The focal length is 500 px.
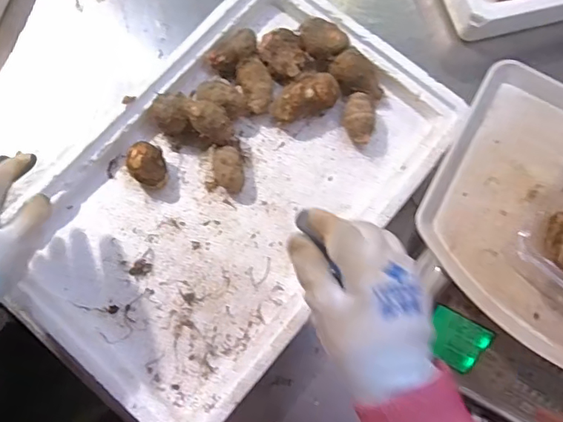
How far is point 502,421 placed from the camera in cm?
52.5

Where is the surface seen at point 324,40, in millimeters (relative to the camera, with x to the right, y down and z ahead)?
(45, -187, 552)

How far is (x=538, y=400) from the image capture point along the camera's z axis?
0.50 meters

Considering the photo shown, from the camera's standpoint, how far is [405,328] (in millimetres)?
328

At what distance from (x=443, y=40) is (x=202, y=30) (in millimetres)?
315

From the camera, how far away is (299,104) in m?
0.54

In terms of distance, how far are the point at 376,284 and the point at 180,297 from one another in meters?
0.25

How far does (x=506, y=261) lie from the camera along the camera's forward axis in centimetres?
45.0

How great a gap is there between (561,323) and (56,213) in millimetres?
486

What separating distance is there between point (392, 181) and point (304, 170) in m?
0.10

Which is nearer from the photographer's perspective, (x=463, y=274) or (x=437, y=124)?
(x=463, y=274)

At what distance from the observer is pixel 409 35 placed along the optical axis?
64.8 cm

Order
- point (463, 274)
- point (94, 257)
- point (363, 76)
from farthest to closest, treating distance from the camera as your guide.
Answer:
point (363, 76)
point (94, 257)
point (463, 274)

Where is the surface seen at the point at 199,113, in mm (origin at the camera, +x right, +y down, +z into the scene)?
(-84, -99, 506)

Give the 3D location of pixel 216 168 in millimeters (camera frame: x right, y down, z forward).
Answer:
(-69, -44, 521)

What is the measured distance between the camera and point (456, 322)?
494 mm

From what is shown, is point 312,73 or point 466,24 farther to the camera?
point 466,24

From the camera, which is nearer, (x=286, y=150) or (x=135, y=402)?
(x=135, y=402)

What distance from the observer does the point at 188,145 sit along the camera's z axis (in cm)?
55.5

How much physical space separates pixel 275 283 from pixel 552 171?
27.5cm

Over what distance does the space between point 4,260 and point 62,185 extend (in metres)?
0.16

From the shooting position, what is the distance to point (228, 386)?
47.8cm

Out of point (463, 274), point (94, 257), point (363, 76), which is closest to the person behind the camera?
point (463, 274)
